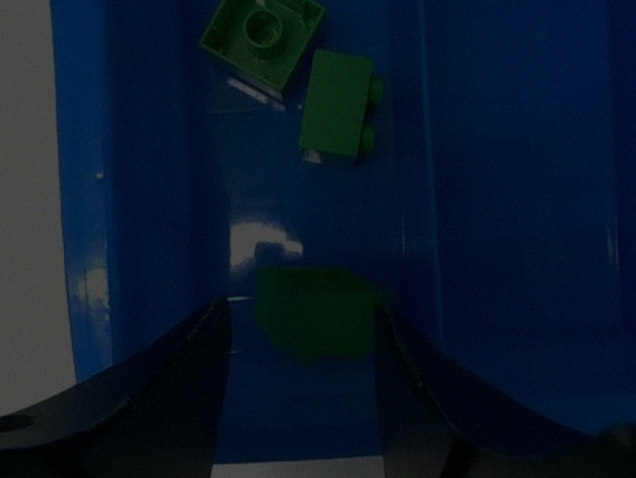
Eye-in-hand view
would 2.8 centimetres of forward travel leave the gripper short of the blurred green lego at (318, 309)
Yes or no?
no
